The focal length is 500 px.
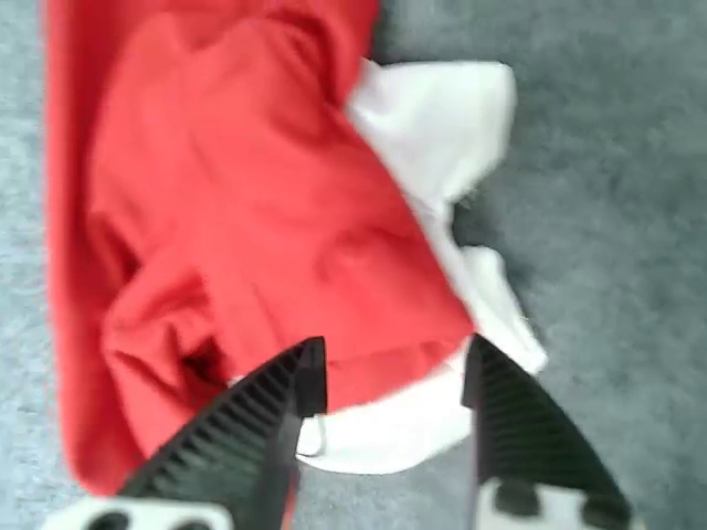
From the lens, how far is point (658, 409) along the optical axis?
223 millimetres

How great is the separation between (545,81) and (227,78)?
13.2 cm

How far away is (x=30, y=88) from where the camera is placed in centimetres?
23.7

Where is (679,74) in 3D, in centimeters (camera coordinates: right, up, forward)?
(13.1, 7.7, 19.9)

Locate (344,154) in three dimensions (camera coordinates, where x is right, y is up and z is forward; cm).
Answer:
(-0.2, 3.7, 16.3)

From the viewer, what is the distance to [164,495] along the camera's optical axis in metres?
0.079

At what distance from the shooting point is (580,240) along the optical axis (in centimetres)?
21.5

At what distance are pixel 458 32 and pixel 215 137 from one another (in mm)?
116

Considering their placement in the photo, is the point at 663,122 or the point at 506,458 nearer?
the point at 506,458

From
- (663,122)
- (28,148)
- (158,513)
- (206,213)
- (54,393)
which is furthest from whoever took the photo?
(54,393)

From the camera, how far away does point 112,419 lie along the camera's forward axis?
7.85 inches

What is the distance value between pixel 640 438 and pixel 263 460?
20.6cm

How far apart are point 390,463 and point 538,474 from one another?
0.158 metres

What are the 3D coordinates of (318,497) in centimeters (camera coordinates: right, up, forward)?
(-1.7, -11.7, 25.3)

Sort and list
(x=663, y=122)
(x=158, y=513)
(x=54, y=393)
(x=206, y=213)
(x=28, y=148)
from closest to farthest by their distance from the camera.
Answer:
(x=158, y=513) → (x=206, y=213) → (x=663, y=122) → (x=28, y=148) → (x=54, y=393)

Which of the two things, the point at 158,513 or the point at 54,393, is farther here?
the point at 54,393

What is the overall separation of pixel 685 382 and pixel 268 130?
206 millimetres

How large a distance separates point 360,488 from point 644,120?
21.0 cm

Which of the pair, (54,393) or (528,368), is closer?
(528,368)

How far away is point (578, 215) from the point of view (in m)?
0.214

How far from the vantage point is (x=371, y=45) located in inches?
8.35

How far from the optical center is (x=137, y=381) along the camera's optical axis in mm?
185

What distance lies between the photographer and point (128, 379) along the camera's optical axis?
0.186 metres
